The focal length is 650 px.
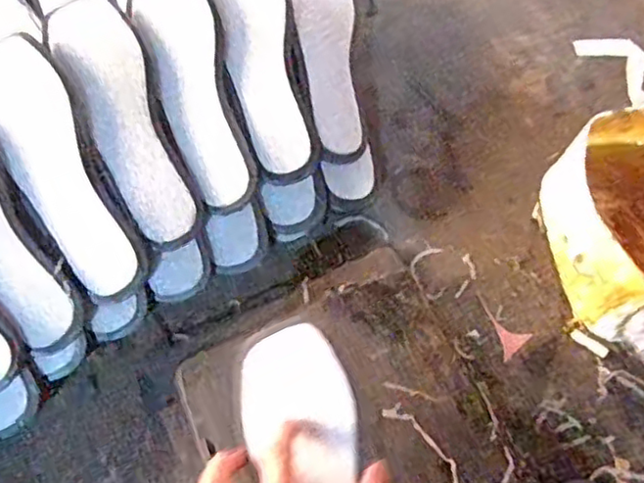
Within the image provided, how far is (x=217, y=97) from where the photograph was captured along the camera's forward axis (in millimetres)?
602

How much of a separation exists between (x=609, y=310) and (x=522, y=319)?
8.7 cm

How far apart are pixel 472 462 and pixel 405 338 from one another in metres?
0.12

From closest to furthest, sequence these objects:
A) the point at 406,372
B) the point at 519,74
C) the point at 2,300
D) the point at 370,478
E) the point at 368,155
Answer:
the point at 370,478
the point at 2,300
the point at 406,372
the point at 368,155
the point at 519,74

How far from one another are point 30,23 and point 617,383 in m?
0.67

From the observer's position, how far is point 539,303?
660 mm

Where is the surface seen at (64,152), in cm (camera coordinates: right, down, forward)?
(-22.6, -7.8, 55.7)

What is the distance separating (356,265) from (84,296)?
0.828 ft

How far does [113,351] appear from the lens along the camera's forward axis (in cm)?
56.7

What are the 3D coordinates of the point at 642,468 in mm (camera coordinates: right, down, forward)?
(290, 206, 598)

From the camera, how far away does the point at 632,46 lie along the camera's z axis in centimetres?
78.5

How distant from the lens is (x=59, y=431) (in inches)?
21.59

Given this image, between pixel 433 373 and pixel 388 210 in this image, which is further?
pixel 388 210

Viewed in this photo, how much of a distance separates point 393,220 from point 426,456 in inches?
9.23

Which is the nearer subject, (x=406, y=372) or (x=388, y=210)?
(x=406, y=372)

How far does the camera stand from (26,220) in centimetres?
54.6

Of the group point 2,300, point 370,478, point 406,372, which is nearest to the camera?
point 370,478

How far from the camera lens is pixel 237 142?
0.60 m

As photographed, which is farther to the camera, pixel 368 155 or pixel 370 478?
pixel 368 155

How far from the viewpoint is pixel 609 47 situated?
0.79 m

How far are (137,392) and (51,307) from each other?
10.7 cm

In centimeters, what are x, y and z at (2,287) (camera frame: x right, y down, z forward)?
(-26.6, 3.8, 52.9)

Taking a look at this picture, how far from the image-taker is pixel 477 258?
2.201 feet
